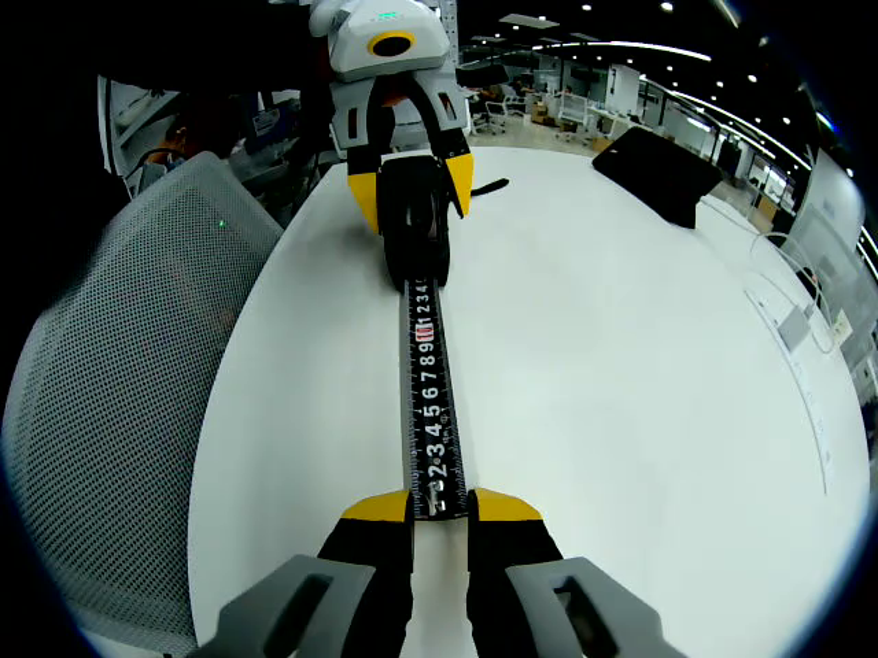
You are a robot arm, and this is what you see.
* **width across the tape measure:** 24 millimetres
